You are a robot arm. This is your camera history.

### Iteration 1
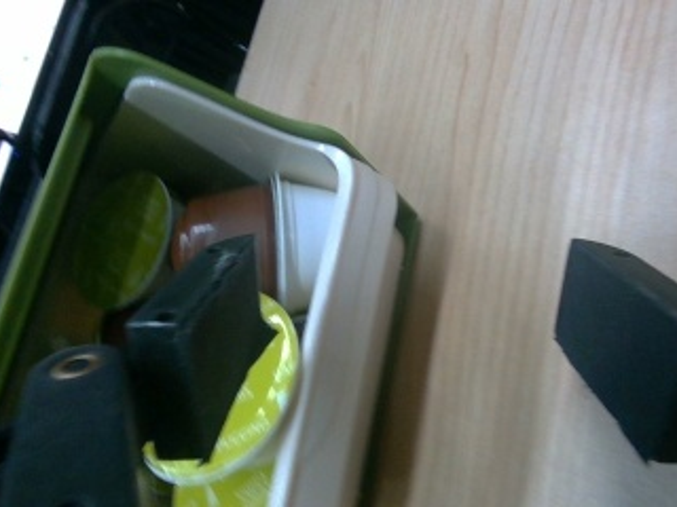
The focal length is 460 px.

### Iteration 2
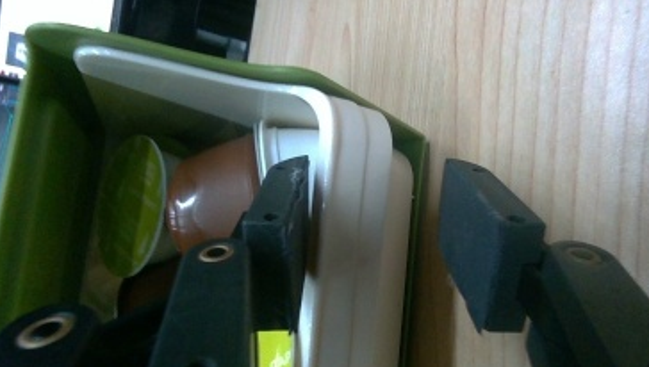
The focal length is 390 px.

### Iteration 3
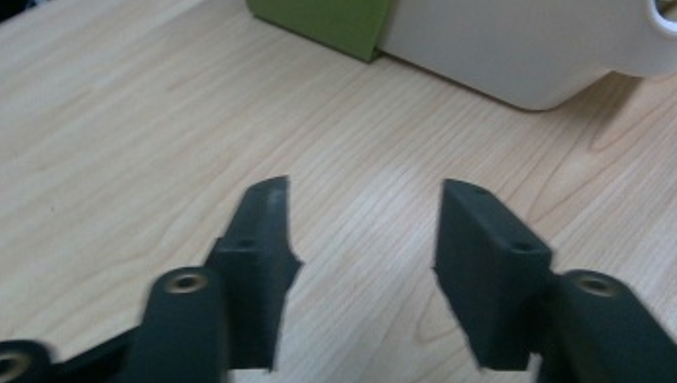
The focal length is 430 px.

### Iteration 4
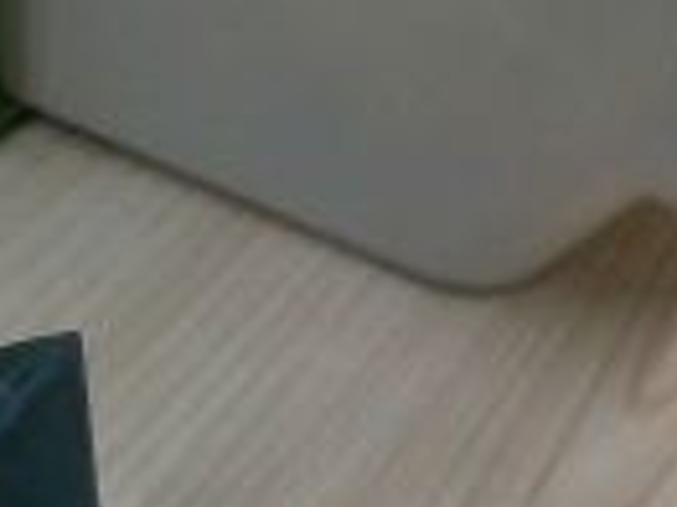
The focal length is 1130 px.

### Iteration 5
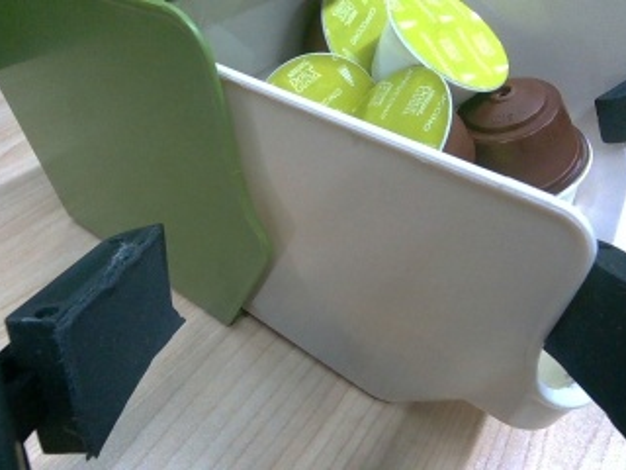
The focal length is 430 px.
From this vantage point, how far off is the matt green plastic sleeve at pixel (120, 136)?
14 cm.
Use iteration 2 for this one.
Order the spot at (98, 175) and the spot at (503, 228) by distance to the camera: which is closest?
The spot at (503, 228).
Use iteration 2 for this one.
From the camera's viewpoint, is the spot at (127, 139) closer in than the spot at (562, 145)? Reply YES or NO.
NO.
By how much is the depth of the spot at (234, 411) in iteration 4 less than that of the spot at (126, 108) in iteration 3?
10 cm.
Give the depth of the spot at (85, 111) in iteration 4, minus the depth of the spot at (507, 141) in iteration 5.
5 cm.
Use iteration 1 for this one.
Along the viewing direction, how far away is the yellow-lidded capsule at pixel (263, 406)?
12 cm.
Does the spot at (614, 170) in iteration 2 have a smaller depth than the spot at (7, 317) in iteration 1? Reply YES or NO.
YES.
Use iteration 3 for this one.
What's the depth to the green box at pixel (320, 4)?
25 cm.
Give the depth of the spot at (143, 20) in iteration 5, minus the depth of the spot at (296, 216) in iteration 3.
-10 cm.
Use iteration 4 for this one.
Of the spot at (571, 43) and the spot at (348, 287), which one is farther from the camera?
The spot at (348, 287).
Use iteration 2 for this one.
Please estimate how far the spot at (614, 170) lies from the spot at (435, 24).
10 cm.
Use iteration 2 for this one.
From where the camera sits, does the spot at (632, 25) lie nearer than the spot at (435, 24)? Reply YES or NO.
YES.
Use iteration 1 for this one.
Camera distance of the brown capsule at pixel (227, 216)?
16 cm.
